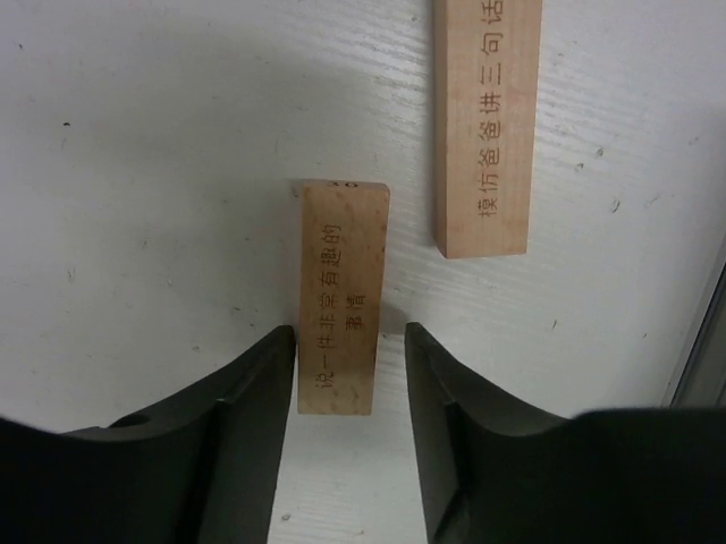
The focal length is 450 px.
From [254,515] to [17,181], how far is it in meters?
0.12

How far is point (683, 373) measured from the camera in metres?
0.17

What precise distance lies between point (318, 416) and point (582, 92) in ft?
0.45

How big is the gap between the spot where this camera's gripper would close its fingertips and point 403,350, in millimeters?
22

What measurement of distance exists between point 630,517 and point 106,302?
0.15m

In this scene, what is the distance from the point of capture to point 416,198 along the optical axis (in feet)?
0.46

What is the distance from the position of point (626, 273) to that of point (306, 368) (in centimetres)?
11.3

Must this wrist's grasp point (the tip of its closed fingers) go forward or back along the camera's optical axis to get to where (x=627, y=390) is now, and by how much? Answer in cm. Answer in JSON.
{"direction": "forward", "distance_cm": 2.2}

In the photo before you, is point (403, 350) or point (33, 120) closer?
point (33, 120)

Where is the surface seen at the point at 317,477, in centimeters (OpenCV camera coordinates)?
(-1.9, 7.9, 17.5)

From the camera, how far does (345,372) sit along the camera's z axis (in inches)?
5.63

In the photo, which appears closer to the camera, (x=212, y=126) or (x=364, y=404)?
(x=212, y=126)

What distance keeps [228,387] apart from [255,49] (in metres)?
0.09

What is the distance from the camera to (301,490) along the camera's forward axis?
0.18m

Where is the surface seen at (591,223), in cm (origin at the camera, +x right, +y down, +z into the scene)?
(7.4, -1.7, 14.6)

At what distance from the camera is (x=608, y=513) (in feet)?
0.10

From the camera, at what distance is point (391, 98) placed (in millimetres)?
128

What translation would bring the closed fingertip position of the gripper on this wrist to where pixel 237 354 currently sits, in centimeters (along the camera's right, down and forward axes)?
(-3.8, 0.8, 0.4)

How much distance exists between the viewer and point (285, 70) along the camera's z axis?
12.4 centimetres

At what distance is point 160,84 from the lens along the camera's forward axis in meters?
0.12

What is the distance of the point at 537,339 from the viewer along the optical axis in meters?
0.16

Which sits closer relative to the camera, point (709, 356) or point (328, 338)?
point (328, 338)

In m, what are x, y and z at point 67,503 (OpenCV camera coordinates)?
(-0.027, 0.021, 0.040)

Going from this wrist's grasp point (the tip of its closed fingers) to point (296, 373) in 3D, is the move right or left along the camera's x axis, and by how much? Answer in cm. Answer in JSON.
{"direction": "left", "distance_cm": 1.9}

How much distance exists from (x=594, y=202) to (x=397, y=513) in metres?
0.14
